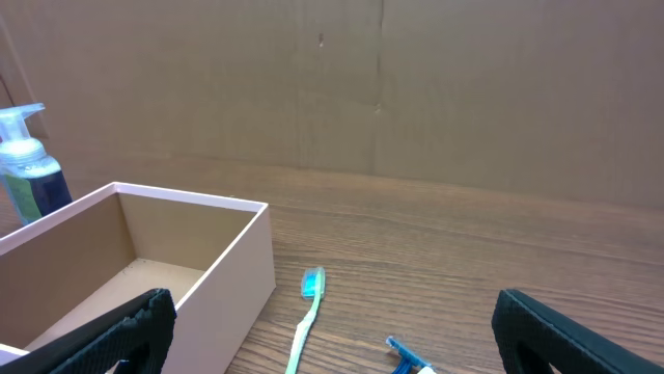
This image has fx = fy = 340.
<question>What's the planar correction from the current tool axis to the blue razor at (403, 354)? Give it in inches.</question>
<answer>right: 2.4 inches / down: 6.7 inches</answer>
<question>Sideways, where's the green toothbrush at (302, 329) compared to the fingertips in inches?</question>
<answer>left: 1.0 inches</answer>
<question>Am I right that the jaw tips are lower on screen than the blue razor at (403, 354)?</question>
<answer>no</answer>
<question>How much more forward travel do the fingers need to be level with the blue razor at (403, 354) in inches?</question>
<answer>about 4.8 inches</answer>
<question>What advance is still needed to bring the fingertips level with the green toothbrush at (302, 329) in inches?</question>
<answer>about 5.9 inches</answer>
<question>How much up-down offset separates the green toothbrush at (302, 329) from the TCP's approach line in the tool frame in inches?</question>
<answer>down: 6.8 inches</answer>
